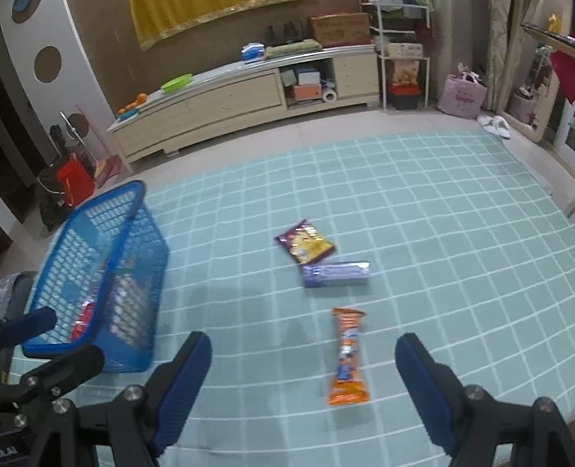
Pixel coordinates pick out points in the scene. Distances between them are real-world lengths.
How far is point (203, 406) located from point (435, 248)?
1.109ft

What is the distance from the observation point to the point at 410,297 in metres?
0.290

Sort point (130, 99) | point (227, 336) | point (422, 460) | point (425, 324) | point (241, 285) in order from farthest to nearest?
point (130, 99) → point (241, 285) → point (227, 336) → point (425, 324) → point (422, 460)

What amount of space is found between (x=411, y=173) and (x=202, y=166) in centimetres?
121.2

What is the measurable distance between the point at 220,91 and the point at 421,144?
1.233m

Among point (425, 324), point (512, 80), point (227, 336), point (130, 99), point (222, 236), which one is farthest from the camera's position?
point (130, 99)

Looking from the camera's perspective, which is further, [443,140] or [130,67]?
[130,67]

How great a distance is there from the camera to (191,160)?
1.493m

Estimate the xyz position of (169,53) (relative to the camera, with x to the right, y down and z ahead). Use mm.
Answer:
(-757, -1152, 1388)

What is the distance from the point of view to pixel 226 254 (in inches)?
15.38

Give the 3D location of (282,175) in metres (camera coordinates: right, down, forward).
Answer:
(-0.009, -0.103, 0.489)

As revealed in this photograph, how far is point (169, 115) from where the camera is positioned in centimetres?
140.0

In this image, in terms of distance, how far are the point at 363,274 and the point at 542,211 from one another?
0.346 metres

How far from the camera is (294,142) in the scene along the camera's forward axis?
1.383 m

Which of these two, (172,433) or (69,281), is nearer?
(172,433)

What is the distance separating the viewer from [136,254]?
1.008 ft

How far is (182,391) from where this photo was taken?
7.7 centimetres

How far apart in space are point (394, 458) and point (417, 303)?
0.171 m

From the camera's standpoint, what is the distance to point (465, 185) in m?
0.389

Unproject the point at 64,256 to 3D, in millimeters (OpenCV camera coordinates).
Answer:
(-341, 25, 326)

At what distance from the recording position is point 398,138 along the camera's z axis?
1.661ft

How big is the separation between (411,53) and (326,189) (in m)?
1.339

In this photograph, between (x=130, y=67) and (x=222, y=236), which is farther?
(x=130, y=67)
